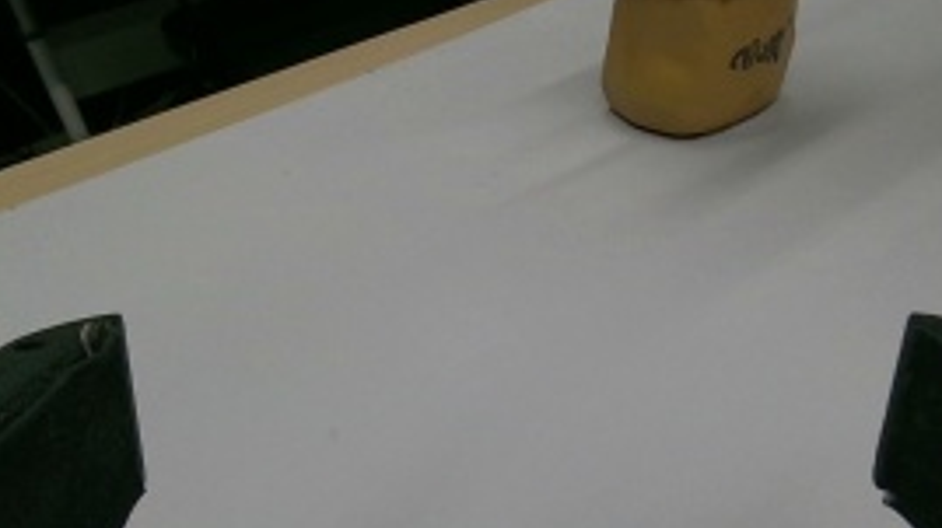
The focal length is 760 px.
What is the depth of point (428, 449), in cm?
21.6
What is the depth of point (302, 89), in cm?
47.5
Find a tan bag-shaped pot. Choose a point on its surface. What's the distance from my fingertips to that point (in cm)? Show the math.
Where the fingertips would meet: at (520, 389), depth ≈ 11.4 cm
Tan bag-shaped pot: at (705, 8), depth ≈ 29.9 cm
Ahead = object depth - fingertip depth = 29.9 - 11.4 = 18.5 cm
Right of the fingertips ≈ 8.9 cm
Down from the fingertips ≈ -13.9 cm
Distance = √(ahead² + right² + down²) = √(18.5² + 8.9² + (-13.9)²) = 24.8 cm
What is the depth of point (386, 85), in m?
0.416
